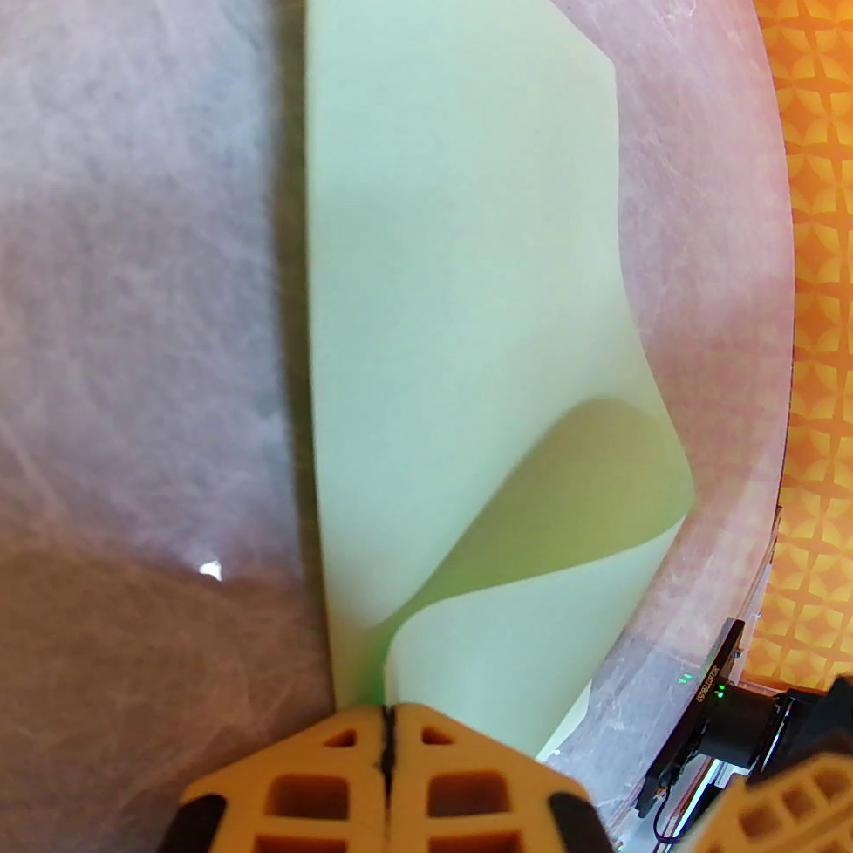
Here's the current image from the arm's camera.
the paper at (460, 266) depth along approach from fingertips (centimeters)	2.8
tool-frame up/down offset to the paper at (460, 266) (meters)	up 0.065
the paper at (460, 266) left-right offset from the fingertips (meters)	right 0.021
